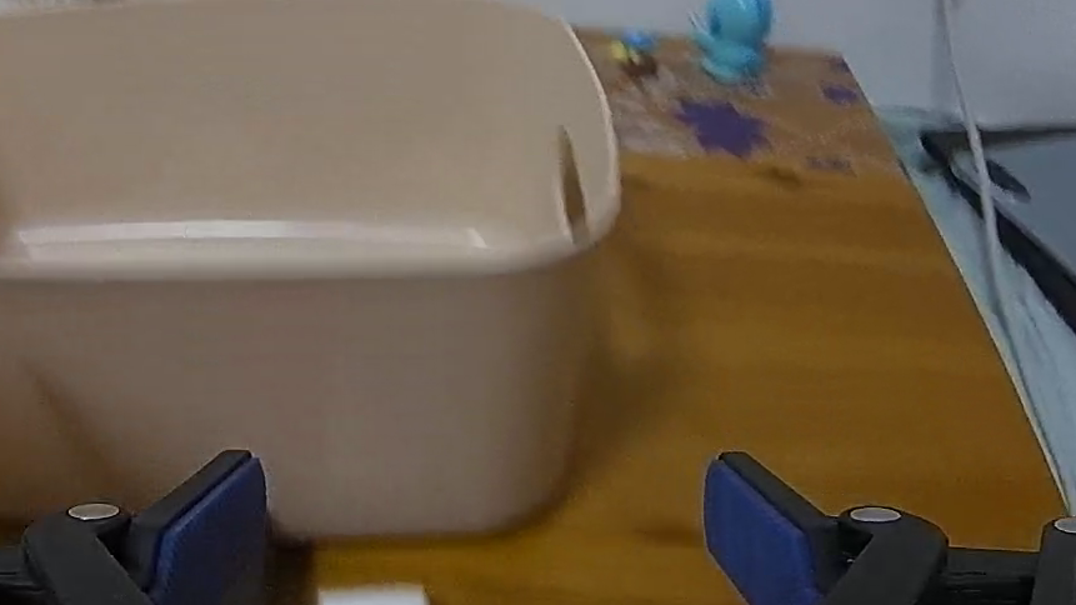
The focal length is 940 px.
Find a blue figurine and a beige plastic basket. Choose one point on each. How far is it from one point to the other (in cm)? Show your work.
Blue figurine: pixel (736, 20), depth: about 58.6 cm
Beige plastic basket: pixel (299, 229), depth: about 42.2 cm
Offset across the image: about 28.5 cm
Depth offset = 58.6 - 42.2 = 16.4 cm
Total distance = sqrt(offset across the image^2 + depth offset^2) = sqrt(28.5^2 + 16.4^2) = 32.9 cm
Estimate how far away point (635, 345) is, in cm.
37.8
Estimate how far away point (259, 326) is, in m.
0.219
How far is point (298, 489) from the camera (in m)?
0.259
